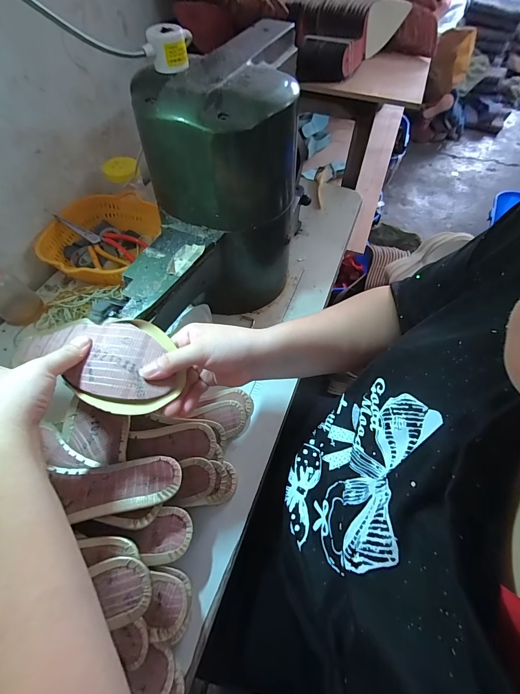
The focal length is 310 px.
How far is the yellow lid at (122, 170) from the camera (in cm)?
63.8
